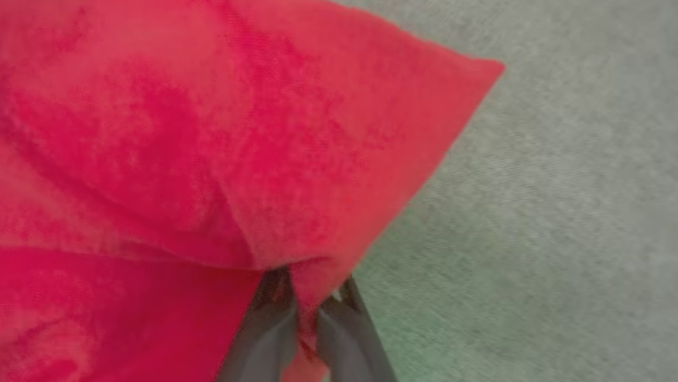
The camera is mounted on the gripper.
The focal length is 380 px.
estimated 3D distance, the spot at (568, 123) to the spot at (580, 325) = 70 mm
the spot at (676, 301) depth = 137 mm
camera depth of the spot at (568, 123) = 142 mm
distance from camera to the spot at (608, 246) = 137 mm
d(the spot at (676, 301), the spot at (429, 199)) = 94 mm
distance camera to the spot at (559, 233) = 136 mm
